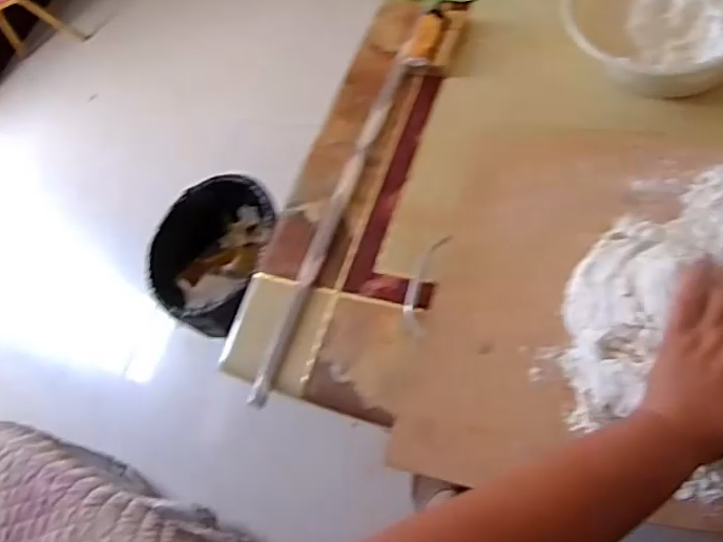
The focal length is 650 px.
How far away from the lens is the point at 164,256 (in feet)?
3.656

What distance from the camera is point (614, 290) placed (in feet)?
1.483

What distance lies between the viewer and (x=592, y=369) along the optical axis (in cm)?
47.1

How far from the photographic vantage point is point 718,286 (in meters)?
0.376

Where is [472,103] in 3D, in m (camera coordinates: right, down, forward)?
(0.121, -0.181, 0.680)

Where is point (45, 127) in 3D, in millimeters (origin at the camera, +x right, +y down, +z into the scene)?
(-1059, -443, 1934)

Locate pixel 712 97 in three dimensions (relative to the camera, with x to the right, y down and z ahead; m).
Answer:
(0.336, -0.158, 0.537)

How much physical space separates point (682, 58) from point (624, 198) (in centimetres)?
16.3

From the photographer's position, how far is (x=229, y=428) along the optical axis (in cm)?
174.9

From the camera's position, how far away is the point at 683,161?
0.528 metres

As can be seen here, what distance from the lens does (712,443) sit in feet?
1.108

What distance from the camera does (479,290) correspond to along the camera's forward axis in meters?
0.565

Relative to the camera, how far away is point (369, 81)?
0.750 metres
